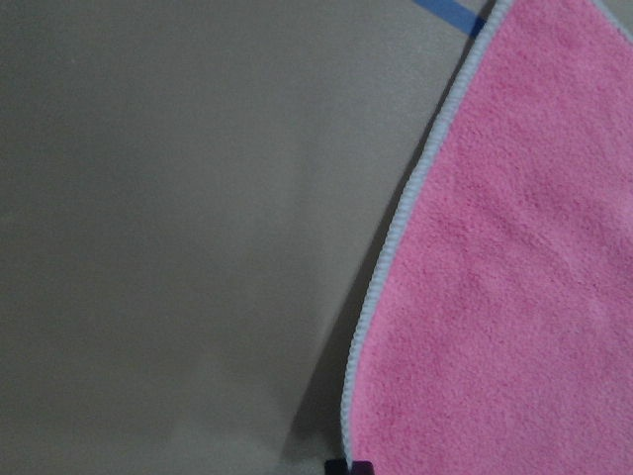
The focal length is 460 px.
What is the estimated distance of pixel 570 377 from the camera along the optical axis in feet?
0.68

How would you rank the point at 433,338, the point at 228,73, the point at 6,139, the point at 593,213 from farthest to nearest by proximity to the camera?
the point at 593,213 > the point at 433,338 > the point at 228,73 > the point at 6,139

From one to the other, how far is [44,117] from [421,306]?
151 mm

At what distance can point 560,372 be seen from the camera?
0.674 ft

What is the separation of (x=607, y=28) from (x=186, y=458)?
26.1cm

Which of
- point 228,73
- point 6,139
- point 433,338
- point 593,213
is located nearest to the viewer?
point 6,139

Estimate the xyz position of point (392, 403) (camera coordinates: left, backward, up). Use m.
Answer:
(-0.030, -0.181, -0.064)

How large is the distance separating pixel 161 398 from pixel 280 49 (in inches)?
5.21

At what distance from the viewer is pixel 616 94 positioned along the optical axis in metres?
0.22

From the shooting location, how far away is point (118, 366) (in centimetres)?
15.5

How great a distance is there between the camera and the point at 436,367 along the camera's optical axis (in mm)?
187

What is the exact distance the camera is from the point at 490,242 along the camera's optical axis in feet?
0.64

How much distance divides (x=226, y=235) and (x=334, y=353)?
0.203 ft

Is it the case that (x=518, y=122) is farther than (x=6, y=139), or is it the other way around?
(x=518, y=122)

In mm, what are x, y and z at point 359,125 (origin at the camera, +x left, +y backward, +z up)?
(-17, -180, 45)

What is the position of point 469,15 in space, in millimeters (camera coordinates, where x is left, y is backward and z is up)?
(-65, -195, 95)

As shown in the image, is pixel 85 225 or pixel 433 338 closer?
pixel 85 225

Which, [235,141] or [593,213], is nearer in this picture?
[235,141]

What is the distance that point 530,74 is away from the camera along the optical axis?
0.20 metres

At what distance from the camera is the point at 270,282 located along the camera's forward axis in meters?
0.17

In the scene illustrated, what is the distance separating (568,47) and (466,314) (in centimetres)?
13.2

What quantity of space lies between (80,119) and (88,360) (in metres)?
0.08

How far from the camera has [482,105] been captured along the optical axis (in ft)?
0.64
